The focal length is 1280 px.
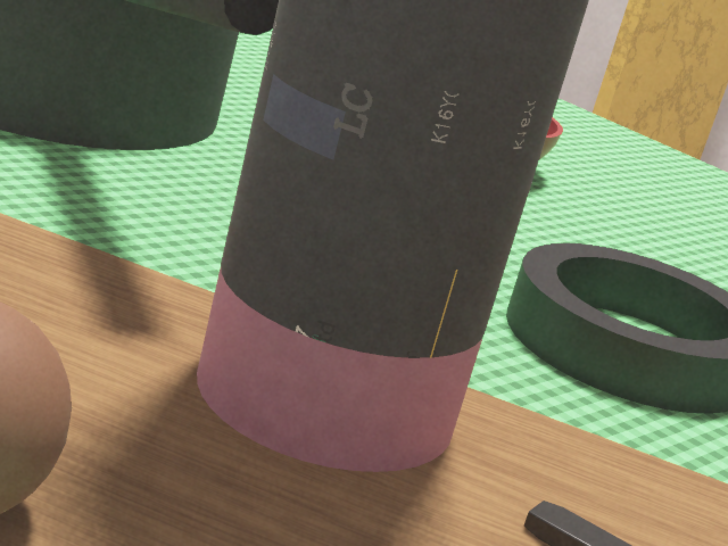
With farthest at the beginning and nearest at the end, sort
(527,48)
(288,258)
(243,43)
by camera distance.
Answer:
(243,43) → (288,258) → (527,48)

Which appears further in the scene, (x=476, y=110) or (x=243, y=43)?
(x=243, y=43)

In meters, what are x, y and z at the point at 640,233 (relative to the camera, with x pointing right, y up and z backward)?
(0.149, 0.021, -0.691)

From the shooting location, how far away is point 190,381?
1.365 feet

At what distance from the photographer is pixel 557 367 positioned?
1.635ft

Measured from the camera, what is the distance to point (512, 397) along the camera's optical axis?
466mm

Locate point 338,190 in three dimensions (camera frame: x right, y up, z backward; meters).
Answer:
(-0.007, 0.023, -0.358)

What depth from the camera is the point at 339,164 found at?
0.356 m

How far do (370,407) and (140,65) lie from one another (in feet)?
0.899

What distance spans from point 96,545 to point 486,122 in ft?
0.503

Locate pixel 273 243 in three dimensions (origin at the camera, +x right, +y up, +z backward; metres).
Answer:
(-0.026, 0.008, -0.373)

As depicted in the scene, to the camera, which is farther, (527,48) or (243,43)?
(243,43)

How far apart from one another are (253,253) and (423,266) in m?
0.052

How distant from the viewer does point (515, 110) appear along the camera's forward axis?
14.02 inches

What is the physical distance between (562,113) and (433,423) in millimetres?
553

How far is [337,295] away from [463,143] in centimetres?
5.7

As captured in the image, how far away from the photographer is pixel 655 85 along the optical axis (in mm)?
2464

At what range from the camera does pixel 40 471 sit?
30.6cm

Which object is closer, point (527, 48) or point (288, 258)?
point (527, 48)

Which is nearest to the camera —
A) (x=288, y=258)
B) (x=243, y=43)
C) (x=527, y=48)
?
(x=527, y=48)

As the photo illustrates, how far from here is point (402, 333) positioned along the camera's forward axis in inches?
14.71

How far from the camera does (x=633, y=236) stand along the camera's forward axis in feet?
2.244

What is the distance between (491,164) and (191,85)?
0.294m
